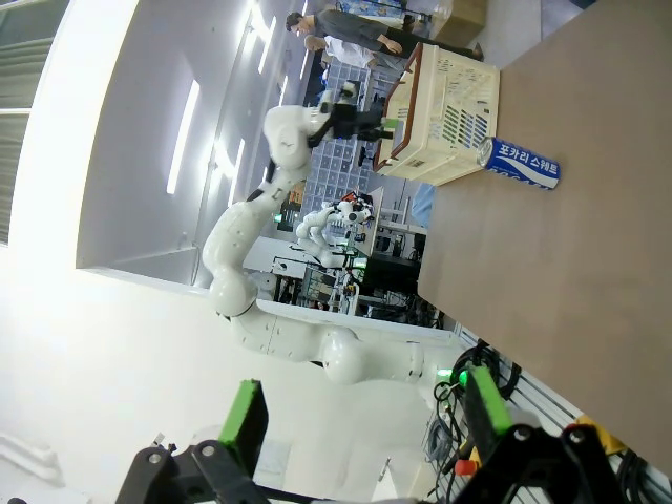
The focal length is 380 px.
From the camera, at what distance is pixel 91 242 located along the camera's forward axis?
1.926 metres

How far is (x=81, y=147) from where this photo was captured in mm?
1701

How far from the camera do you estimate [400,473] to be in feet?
3.540

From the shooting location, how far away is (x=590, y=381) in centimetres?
36.1

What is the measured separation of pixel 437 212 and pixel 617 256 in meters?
0.741

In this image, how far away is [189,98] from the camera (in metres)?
2.906

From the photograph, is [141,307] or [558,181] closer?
[558,181]

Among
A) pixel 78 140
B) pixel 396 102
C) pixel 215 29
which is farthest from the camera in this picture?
pixel 215 29

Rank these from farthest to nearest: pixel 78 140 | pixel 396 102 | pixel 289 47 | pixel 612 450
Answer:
pixel 289 47
pixel 78 140
pixel 396 102
pixel 612 450

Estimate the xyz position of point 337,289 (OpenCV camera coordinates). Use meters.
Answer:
(-0.026, 0.243, 3.252)

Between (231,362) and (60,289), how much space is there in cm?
111.2

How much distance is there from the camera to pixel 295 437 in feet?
6.492

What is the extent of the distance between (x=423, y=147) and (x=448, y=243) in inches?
11.67

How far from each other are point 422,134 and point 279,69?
5363 millimetres

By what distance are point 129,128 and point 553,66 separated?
7.849 feet

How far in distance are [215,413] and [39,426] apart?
1.441 metres

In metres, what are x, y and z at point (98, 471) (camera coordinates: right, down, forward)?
(-1.664, 1.448, 1.950)

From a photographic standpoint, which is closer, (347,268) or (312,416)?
(312,416)

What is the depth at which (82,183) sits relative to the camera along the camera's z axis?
172.5 cm

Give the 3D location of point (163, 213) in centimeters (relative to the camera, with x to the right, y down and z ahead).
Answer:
(-148.7, -39.6, 294.4)

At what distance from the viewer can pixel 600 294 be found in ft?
1.237

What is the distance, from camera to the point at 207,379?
74.56 inches

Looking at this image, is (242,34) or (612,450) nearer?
(612,450)
